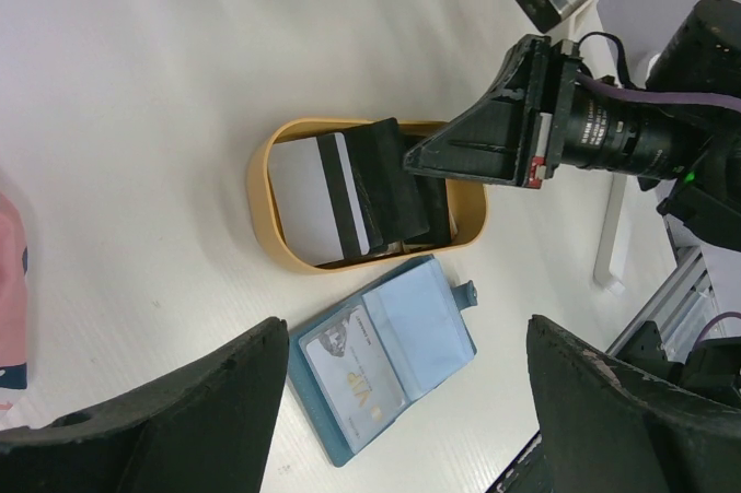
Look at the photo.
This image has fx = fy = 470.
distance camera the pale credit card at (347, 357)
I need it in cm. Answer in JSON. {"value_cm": 34.3}
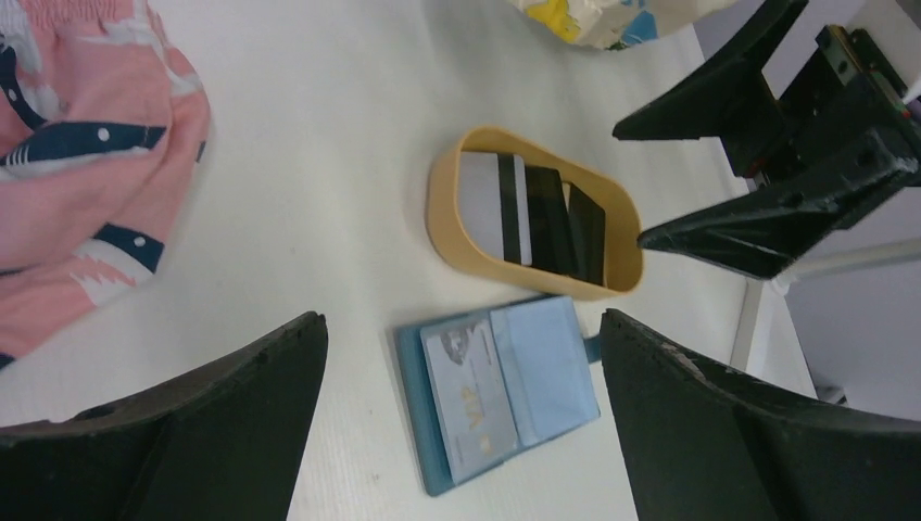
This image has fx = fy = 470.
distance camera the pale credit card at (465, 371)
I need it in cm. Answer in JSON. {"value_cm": 30.6}
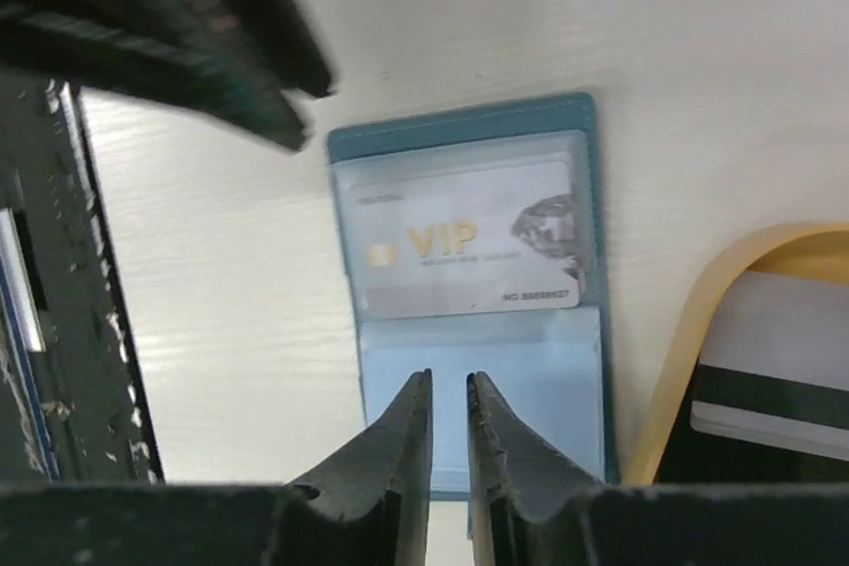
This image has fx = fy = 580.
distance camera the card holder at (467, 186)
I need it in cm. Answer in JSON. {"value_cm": 21.0}
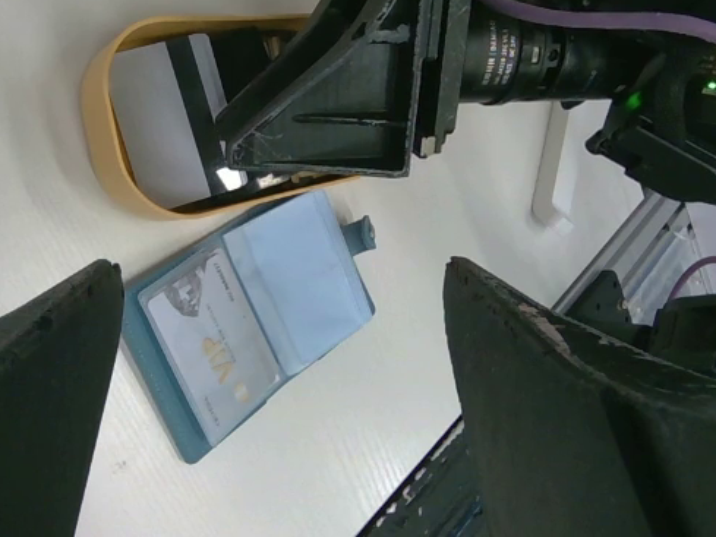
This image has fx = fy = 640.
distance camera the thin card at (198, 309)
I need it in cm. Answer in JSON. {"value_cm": 34.5}
